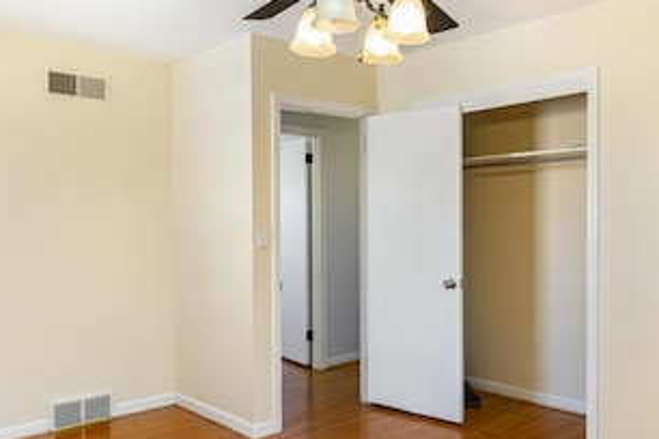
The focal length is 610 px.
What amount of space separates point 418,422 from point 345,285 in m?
1.92

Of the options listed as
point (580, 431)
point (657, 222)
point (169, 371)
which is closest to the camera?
point (657, 222)

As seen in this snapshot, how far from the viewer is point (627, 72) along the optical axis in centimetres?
299

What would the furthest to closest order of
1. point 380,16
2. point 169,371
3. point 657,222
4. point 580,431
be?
1. point 169,371
2. point 580,431
3. point 657,222
4. point 380,16

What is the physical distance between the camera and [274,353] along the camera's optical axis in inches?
152

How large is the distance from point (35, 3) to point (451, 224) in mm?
2601

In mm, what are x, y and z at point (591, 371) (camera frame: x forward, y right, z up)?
(3102, 1410, -816)

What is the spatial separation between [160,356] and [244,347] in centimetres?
101

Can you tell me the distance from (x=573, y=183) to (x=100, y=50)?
331 cm

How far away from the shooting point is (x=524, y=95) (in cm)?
347

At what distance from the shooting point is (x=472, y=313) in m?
4.68

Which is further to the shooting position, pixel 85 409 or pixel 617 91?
pixel 85 409

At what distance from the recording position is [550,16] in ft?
10.9

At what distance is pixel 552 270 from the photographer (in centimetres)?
415

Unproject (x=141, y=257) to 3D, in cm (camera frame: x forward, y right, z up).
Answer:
(450, -129, -27)

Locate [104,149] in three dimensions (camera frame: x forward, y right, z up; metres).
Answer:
(4.36, -1.48, 0.46)

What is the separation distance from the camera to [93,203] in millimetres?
4315

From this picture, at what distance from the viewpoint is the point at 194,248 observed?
4378 mm

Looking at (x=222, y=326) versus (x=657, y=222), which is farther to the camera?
(x=222, y=326)

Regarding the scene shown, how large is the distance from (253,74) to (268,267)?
119cm

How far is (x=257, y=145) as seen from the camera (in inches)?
150

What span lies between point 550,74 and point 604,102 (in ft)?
1.23

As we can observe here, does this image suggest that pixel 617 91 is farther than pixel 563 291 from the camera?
No
